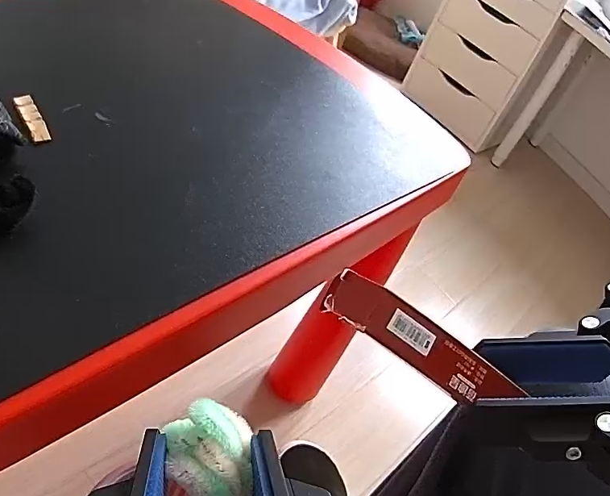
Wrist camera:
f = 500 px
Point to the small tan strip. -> column 32, row 120
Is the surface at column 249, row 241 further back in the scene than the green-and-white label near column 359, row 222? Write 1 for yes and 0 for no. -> not in this picture
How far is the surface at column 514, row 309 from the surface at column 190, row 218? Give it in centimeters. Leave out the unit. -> 103
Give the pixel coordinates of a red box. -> column 396, row 330
